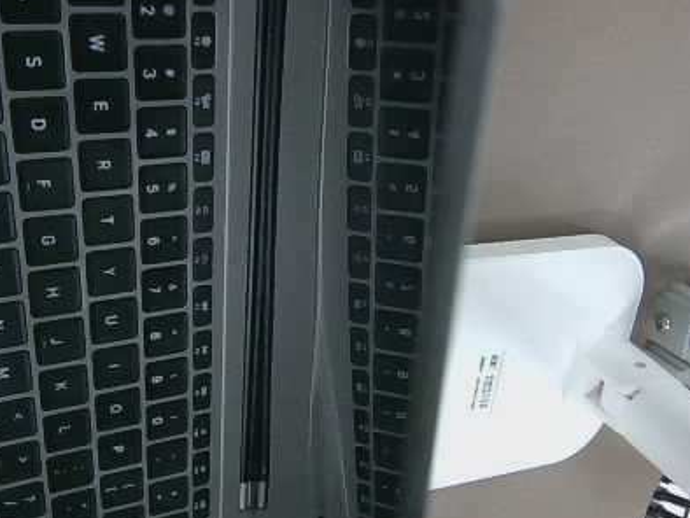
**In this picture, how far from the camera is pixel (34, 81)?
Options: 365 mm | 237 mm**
237 mm

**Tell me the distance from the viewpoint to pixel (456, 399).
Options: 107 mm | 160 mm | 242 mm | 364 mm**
364 mm

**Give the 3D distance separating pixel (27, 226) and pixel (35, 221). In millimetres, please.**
3 mm

